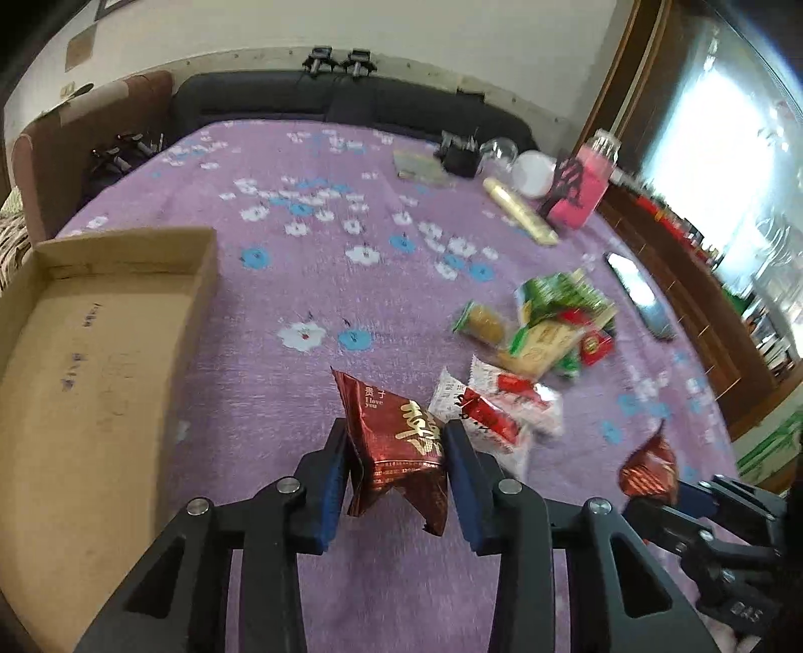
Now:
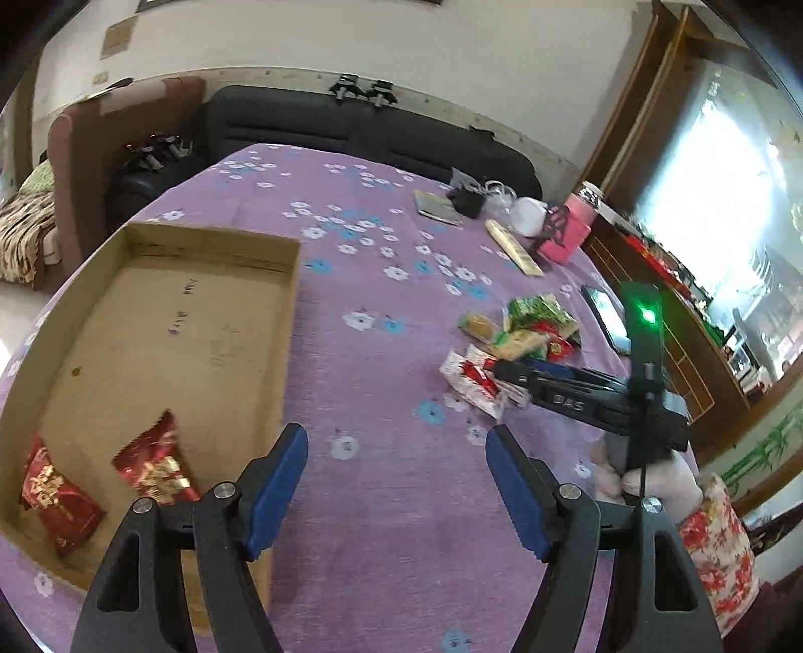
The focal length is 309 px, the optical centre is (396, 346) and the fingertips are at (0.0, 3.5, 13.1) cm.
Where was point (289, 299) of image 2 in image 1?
[186, 314]
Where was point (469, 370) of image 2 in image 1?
[473, 408]
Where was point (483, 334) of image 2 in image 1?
[491, 338]
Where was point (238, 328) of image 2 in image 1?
[132, 365]
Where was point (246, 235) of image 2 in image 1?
[151, 234]
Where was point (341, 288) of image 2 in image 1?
[281, 286]
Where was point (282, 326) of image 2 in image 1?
[176, 356]
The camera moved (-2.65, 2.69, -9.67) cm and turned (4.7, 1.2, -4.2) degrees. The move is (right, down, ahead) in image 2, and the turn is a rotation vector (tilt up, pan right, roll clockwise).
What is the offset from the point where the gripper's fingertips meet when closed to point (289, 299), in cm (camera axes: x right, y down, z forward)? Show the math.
In image 1: (186, 314)
Lens distortion: too large to triangulate
Depth ≈ 22.4 cm
Right of the camera ≈ -8.2 cm
Down from the camera ≈ -3.6 cm
From the fingertips = (right, down, depth) − fingertips = (-8.2, -3.6, 22.4) − (0.0, 3.5, 13.1) = (-8.2, -7.1, 9.3) cm
Is that point where the fingertips would close? no
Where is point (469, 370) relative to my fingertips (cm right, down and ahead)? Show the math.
In image 1: (473, 408)
Lens distortion: small
Without the rotation = (473, 408) rotated by (-4.7, -1.2, 4.2) degrees = (462, 440)
Parallax in y = 440 − 370 = 70 px
Pixels from centre = 440 − 346 = 94 px
Depth = (focal length × move down − pixels from centre × move ahead) / parallax = (309 × 2.69 − 94 × (-9.67)) / 70 = (831.21 − (-908.98)) / 70 = 1740.19 / 70 = 24.9 cm
Right of the camera = (x − centre x) × depth / focal length = (469 − 396) × 24.9 / 309 = 5.9 cm
Down from the camera = (y − centre y) × depth / focal length = (370 − 346) × 24.9 / 309 = 1.9 cm
From the fingertips = (right, down, depth) − fingertips = (5.9, 1.9, 24.9) − (0.0, 3.5, 13.1) = (5.9, -1.6, 11.8) cm
Is that point where the fingertips would close? no
